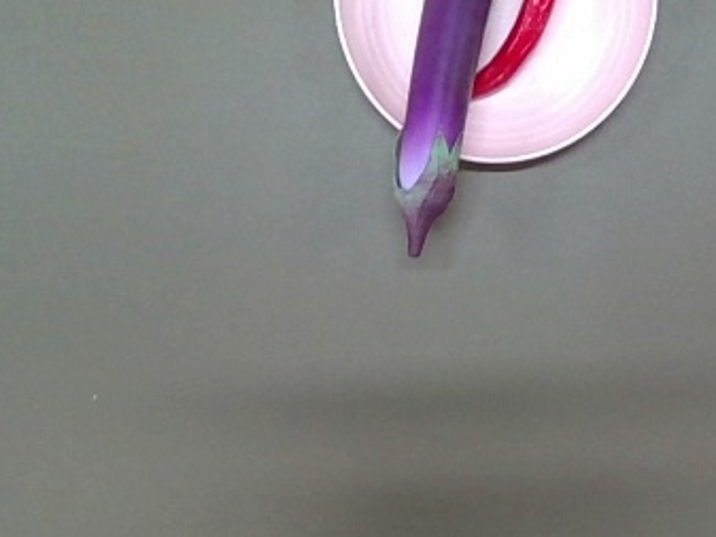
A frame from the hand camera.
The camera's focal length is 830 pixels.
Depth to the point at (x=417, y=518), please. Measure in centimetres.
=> about 56.3 centimetres
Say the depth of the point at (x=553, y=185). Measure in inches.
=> about 21.1 inches
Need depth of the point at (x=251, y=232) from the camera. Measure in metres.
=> about 0.568 metres
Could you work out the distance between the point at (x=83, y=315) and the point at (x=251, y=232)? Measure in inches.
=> about 5.1 inches
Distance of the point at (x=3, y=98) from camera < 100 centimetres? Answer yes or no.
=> yes
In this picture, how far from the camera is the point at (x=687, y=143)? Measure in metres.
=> about 0.520 metres
